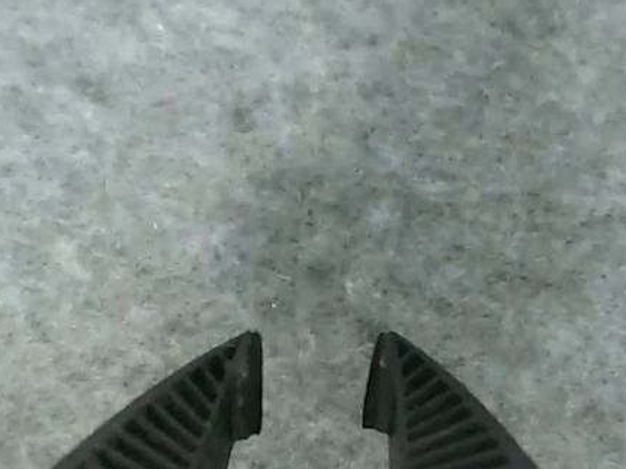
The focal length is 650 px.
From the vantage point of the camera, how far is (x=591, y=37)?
144 mm

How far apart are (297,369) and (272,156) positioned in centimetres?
4.7

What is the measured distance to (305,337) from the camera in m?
0.14

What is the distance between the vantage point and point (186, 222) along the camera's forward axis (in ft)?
0.46

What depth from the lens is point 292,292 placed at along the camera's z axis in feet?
0.46

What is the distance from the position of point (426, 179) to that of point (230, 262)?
46 mm

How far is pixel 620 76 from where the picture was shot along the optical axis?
144 mm

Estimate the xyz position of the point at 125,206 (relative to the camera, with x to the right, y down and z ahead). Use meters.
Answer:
(-0.040, -0.006, 0.139)

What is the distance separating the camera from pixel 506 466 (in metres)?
0.09

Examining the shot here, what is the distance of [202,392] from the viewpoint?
4.36 inches

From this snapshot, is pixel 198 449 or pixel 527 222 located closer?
pixel 198 449

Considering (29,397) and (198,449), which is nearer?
(198,449)

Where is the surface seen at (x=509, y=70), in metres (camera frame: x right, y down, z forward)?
(0.042, -0.035, 0.143)

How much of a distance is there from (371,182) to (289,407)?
0.05 m

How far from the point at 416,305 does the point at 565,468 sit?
0.05 metres

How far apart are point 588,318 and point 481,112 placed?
0.169 feet

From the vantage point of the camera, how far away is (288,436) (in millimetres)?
142

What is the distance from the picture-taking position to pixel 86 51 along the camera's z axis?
0.14 m

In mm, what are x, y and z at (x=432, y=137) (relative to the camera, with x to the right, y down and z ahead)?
(26, -21, 142)

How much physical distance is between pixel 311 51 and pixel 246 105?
0.02 meters

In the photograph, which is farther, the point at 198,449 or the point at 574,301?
the point at 574,301
